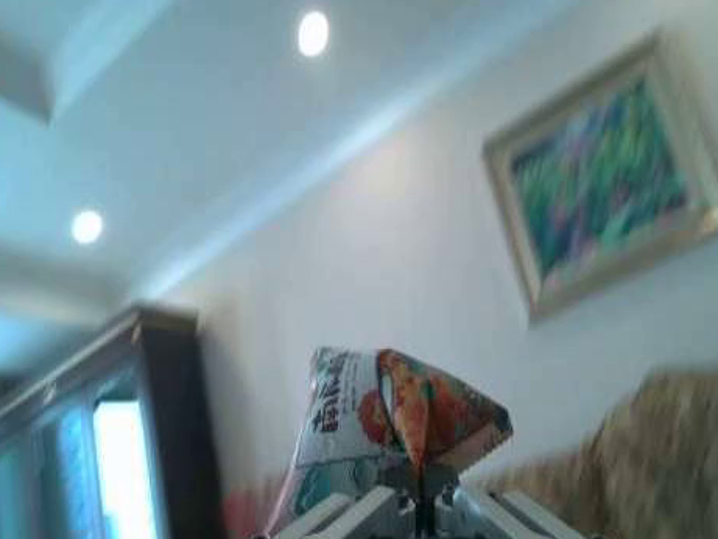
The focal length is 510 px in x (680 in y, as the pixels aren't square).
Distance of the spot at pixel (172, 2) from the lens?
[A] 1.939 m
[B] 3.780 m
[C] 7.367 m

A

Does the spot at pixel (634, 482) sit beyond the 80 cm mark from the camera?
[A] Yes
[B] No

A

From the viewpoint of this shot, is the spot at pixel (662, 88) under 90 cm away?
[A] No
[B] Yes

A

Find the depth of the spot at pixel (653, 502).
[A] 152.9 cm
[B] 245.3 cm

A

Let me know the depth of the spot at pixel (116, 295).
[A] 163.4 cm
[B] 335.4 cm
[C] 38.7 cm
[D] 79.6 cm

B

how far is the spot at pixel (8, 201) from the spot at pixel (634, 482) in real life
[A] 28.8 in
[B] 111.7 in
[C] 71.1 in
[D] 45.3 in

B

